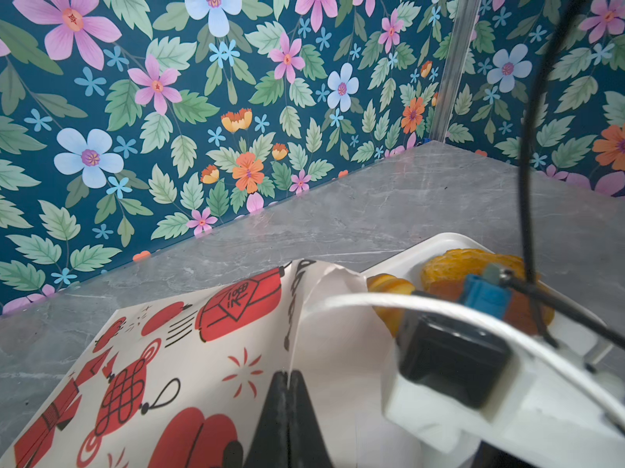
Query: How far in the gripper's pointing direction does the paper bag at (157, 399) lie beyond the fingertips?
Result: Looks like 2.6 centimeters.
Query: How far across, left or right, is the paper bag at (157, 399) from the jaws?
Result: For the paper bag at (157, 399): 6.7 centimeters left.
